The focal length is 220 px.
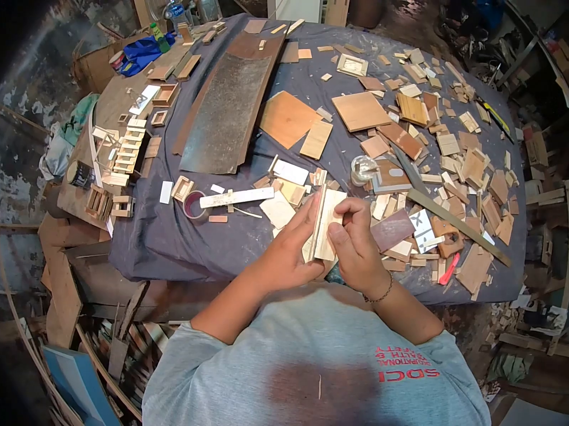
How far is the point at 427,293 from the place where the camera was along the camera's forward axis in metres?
0.573

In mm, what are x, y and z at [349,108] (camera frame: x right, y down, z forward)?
(214, -358, 661)

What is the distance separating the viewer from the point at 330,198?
28.1cm

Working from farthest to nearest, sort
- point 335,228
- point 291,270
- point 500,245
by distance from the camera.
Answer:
point 500,245 > point 291,270 > point 335,228

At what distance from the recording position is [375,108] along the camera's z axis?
0.650 m

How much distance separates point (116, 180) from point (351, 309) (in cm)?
76.1

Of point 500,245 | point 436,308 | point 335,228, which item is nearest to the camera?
point 335,228

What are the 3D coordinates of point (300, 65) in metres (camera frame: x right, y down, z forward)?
(0.047, -0.592, 0.732)

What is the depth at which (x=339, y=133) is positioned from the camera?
664 mm

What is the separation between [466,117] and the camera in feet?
2.145

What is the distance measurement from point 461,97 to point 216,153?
1.098 m

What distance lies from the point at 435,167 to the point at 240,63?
0.866 meters

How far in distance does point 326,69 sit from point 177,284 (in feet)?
3.975

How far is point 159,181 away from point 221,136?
0.845 feet

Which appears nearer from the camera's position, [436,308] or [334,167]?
[334,167]

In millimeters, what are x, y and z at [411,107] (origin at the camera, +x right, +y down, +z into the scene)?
(452, -393, 632)

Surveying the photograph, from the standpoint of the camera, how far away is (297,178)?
637 millimetres

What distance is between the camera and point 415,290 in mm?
572

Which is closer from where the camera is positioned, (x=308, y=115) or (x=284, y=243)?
(x=284, y=243)

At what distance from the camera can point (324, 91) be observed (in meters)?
0.698

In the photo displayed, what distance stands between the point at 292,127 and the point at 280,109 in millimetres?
86

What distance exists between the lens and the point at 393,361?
0.607 feet

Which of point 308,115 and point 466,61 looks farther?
point 466,61
